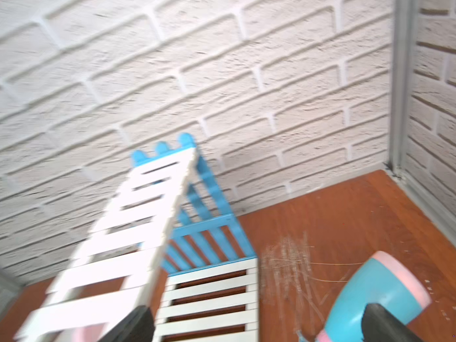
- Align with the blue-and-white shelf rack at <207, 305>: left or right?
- Left
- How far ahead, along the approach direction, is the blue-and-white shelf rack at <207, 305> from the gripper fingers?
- 23.7 cm
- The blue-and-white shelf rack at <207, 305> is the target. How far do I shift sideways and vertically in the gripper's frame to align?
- 10.6 cm left / 29.9 cm down
